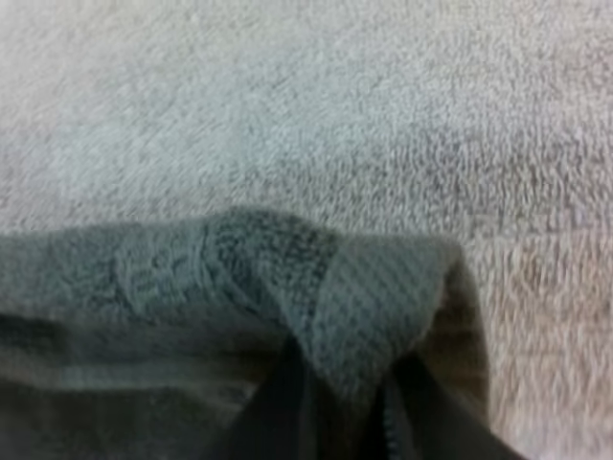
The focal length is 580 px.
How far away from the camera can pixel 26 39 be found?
0.265 metres

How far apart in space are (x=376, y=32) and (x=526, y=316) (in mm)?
102

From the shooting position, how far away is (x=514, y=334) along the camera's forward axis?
17.2 cm

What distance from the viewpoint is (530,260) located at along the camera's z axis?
0.171m

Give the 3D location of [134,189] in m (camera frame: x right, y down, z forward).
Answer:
(-0.072, -0.020, 0.235)

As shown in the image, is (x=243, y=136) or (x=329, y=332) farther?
(x=243, y=136)

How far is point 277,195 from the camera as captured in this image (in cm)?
20.8

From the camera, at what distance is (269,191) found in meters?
0.209

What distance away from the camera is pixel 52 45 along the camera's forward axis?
10.13 inches

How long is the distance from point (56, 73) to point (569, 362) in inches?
9.10

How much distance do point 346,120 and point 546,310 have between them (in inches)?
3.43

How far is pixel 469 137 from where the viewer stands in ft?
0.588

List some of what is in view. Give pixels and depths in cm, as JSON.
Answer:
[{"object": "towel", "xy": [238, 268], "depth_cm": 13.3}]

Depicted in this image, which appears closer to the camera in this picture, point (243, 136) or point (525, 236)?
point (525, 236)

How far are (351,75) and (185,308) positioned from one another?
9.8 cm

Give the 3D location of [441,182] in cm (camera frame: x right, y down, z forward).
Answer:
(4.0, -1.8, 18.3)

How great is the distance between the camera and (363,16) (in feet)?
0.642

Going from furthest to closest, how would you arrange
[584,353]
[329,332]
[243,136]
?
[243,136], [584,353], [329,332]
